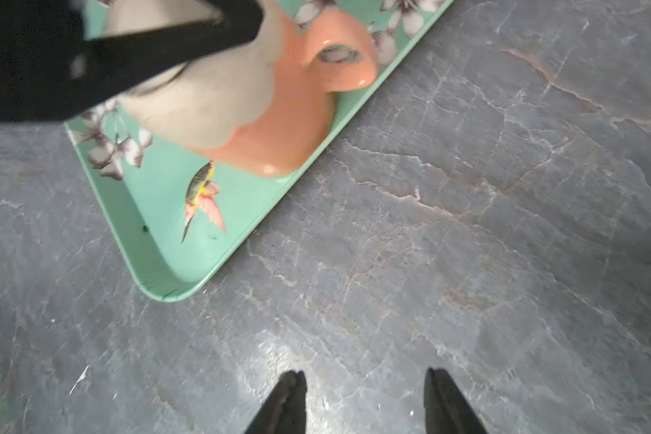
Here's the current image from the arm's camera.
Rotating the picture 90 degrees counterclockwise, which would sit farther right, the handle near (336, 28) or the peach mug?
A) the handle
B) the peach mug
B)
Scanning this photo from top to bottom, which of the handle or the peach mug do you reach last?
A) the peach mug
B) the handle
A)
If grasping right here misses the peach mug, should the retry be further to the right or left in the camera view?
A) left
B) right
A)
